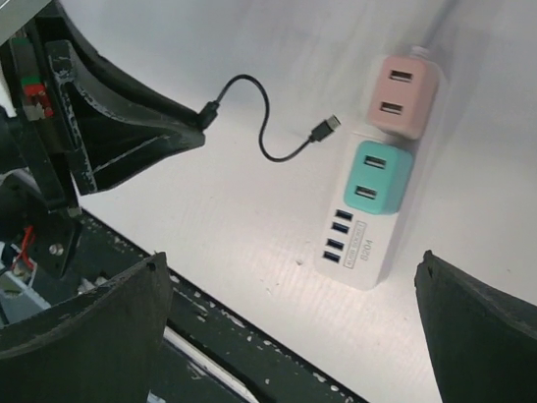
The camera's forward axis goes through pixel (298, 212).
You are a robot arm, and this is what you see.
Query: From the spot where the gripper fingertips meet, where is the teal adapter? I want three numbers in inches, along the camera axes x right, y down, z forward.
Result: (1.9, -1.7, 3.6)
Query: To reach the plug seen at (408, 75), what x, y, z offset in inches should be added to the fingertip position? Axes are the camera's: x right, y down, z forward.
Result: (2.4, -3.6, 3.2)
